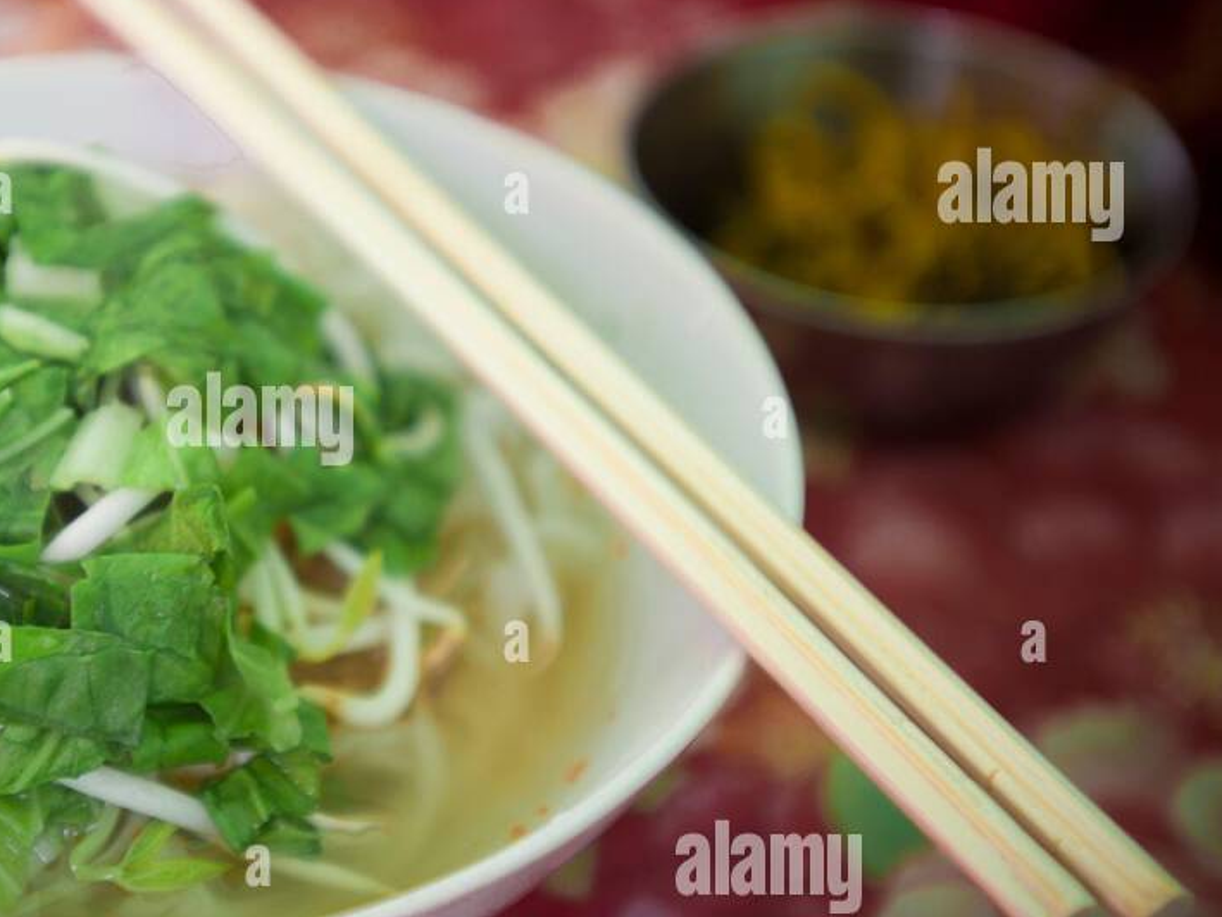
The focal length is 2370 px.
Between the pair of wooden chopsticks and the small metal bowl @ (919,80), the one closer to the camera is the pair of wooden chopsticks.
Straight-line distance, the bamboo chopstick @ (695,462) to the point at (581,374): 2 centimetres.
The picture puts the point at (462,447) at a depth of 36 centimetres.
